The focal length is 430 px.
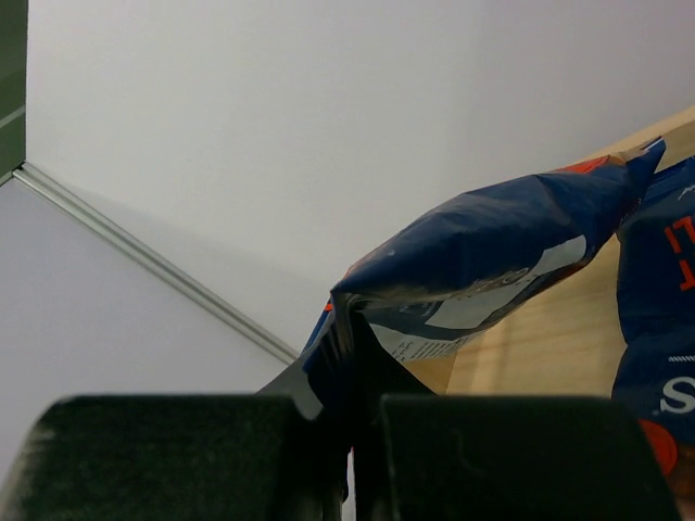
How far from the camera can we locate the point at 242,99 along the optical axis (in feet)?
1.507

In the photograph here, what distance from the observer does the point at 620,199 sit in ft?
0.558

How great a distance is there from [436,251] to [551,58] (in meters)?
0.287

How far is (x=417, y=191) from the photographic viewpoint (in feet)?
1.519

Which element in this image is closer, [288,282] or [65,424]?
[65,424]

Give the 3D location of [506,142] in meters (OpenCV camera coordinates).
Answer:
(0.140, -0.111, 0.383)

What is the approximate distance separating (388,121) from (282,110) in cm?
11.7

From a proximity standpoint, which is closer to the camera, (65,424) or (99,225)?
(65,424)

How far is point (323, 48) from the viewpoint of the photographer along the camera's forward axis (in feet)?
1.258

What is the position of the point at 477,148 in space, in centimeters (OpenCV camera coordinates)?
(11.7, -11.0, 39.7)

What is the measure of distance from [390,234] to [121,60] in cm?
37.6

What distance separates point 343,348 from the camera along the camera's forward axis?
0.105 metres

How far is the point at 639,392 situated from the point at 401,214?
34.3 cm

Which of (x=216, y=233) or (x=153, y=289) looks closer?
(x=216, y=233)

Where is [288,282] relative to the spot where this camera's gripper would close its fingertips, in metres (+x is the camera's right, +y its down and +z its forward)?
(-0.104, 0.010, 0.564)

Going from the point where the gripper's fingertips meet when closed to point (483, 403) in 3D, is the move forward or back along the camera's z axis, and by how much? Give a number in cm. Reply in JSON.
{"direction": "back", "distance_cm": 11.6}

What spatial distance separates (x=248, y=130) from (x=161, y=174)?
20.5cm

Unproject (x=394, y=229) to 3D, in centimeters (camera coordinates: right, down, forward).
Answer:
(5.2, -4.4, 52.1)

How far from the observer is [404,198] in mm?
477

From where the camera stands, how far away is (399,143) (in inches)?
16.78

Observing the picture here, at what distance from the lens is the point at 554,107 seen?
0.346 meters

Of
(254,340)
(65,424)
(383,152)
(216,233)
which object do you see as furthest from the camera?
(254,340)

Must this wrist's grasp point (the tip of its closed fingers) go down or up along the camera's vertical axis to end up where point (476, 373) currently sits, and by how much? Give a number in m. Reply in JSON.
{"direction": "down", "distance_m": 0.055}

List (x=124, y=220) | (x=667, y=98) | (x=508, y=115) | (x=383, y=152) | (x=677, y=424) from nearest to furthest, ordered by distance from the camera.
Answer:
(x=677, y=424), (x=667, y=98), (x=508, y=115), (x=383, y=152), (x=124, y=220)

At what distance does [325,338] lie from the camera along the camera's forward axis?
0.109m

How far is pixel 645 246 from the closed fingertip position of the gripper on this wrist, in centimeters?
16.5

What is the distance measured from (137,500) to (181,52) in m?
0.510
